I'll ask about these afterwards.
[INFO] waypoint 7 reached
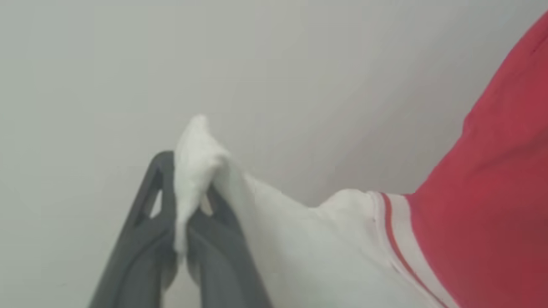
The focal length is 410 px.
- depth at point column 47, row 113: 35 cm.
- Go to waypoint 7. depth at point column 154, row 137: 39 cm.
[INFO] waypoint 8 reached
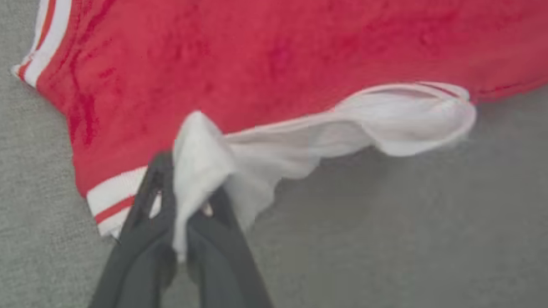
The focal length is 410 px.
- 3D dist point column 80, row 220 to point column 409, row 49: 20 cm.
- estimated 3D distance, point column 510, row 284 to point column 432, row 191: 5 cm.
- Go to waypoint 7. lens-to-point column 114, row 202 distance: 38 cm.
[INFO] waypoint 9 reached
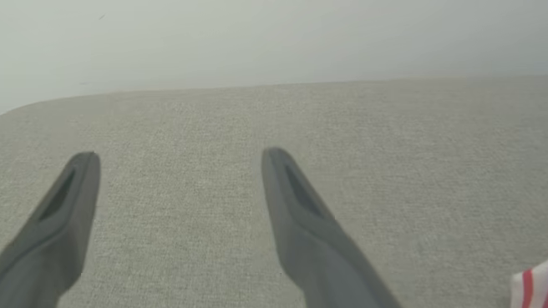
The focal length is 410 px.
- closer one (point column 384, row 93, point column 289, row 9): Point column 384, row 93.
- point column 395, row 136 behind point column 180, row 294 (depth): 13 cm.
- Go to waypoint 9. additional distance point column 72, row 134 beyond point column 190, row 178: 7 cm.
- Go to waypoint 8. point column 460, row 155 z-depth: 22 cm.
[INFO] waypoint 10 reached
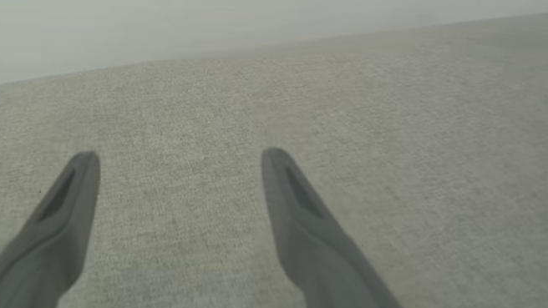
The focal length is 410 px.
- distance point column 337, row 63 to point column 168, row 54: 25 cm.
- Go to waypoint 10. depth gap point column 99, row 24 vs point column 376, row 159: 23 cm.
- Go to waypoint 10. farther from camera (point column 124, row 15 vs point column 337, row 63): Point column 124, row 15.
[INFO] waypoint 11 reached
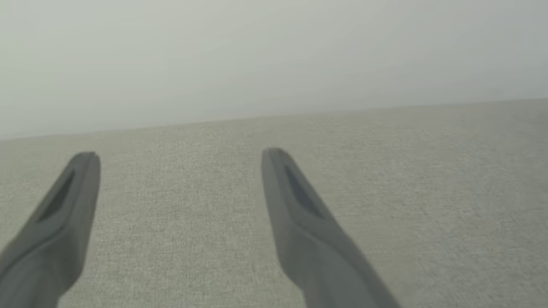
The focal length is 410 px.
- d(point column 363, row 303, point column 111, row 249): 25 cm.
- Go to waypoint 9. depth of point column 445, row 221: 27 cm.
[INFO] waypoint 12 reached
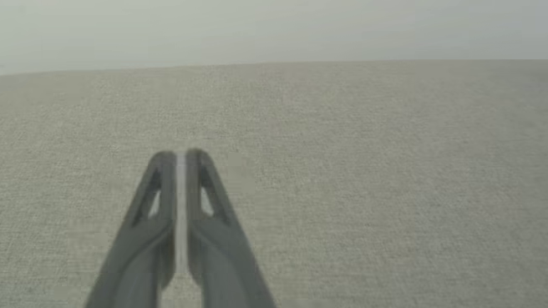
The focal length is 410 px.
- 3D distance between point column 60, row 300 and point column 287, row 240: 14 cm.
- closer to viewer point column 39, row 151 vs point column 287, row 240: Point column 287, row 240.
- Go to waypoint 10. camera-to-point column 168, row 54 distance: 48 cm.
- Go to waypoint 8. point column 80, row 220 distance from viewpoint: 16 cm.
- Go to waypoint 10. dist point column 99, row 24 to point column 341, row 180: 37 cm.
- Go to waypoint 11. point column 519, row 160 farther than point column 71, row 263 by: 30 cm.
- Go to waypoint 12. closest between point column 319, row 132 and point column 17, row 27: Point column 319, row 132.
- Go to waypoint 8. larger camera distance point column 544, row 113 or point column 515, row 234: Point column 544, row 113.
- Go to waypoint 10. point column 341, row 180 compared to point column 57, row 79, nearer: Point column 341, row 180.
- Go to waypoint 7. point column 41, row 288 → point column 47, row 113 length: 17 cm.
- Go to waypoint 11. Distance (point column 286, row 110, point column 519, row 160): 35 cm.
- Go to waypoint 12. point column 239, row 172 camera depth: 30 cm.
